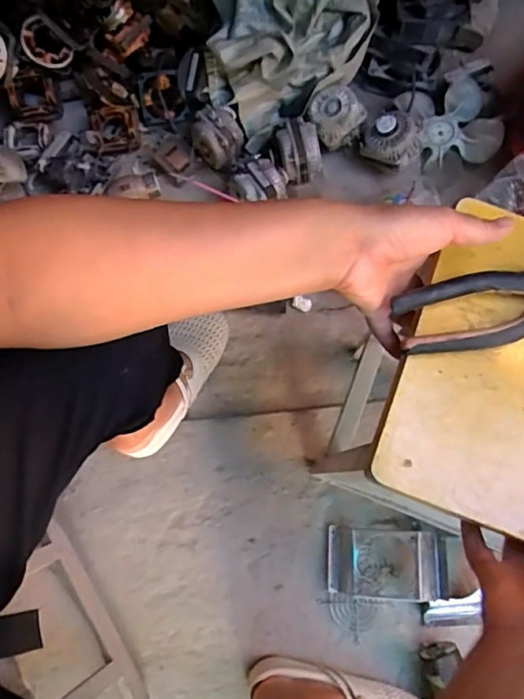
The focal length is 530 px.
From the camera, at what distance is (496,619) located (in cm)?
30.8

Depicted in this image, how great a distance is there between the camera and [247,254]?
0.322 meters

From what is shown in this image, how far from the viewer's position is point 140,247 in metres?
0.298

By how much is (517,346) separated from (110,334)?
28.8cm

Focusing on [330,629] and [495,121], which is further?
[495,121]

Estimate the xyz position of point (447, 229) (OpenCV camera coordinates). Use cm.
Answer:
(12.0, -7.8, 34.4)

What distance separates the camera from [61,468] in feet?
1.255

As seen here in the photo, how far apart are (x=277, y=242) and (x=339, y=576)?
588 millimetres

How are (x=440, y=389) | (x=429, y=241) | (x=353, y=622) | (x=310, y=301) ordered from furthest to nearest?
(x=310, y=301), (x=353, y=622), (x=440, y=389), (x=429, y=241)

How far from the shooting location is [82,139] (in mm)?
926

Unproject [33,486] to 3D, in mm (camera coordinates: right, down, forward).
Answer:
(-160, 96, 373)

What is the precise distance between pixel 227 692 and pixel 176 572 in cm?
17.2

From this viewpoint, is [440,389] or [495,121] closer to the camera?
[440,389]

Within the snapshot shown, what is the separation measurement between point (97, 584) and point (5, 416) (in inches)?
20.27

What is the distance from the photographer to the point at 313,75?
867 mm

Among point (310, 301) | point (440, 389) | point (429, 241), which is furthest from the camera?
point (310, 301)

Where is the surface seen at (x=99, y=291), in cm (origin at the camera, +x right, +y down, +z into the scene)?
(-9.1, -3.2, 29.8)

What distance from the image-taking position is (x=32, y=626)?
45.9 cm

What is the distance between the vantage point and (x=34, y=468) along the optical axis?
366 mm

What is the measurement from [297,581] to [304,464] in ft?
0.539

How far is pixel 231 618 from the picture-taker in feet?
2.476

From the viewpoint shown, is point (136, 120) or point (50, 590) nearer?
point (50, 590)

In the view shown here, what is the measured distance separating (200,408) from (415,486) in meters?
0.505
